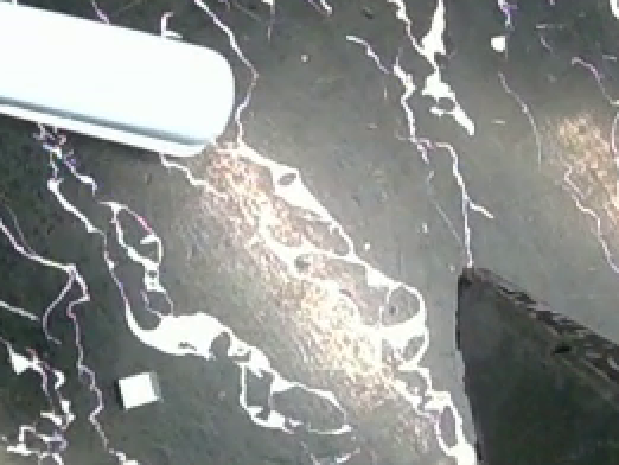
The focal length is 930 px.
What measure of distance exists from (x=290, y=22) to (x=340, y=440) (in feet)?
0.488

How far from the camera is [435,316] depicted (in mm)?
343

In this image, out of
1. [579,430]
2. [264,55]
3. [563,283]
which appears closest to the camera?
[579,430]

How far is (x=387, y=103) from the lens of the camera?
337 millimetres

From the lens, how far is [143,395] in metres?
0.312

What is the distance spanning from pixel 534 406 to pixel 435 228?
228 millimetres

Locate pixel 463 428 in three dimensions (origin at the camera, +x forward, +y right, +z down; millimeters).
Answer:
(347, 55, 71)

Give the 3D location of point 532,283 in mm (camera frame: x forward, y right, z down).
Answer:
(355, 82, 18)

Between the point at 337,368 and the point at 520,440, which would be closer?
the point at 520,440

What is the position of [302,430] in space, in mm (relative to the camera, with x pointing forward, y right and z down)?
(329, -3, 69)

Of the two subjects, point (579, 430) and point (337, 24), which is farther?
point (337, 24)

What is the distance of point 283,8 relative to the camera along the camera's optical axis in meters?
0.325

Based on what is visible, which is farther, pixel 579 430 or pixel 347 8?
pixel 347 8

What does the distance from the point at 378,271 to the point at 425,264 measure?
0.72 inches

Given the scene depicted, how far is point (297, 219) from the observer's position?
0.328 meters

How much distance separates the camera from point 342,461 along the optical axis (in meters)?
0.334

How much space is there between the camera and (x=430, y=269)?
0.343 meters

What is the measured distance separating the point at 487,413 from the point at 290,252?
0.194 meters

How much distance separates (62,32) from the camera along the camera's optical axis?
0.846 feet

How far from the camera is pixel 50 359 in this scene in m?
0.304

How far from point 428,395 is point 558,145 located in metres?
0.106

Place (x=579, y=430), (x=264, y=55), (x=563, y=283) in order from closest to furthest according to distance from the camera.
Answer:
1. (x=579, y=430)
2. (x=264, y=55)
3. (x=563, y=283)

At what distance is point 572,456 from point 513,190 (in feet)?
0.836
